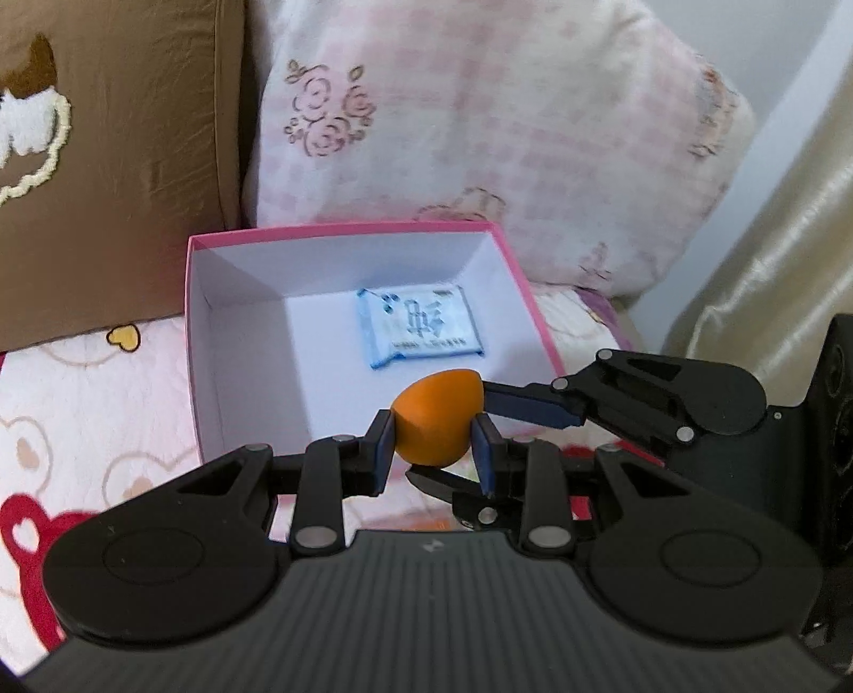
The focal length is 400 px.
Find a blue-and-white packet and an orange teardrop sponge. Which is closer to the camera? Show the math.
Blue-and-white packet: at (419, 332), depth ~ 39.9 cm
Orange teardrop sponge: at (439, 417), depth ~ 15.5 cm
Depths: 15.5 < 39.9
Closer: orange teardrop sponge
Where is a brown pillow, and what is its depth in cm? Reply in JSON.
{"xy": [118, 160], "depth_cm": 19.2}
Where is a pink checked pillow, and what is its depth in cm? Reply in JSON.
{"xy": [507, 150], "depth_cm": 32.8}
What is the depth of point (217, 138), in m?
0.239
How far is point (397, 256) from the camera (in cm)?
38.3
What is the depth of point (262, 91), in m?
0.254
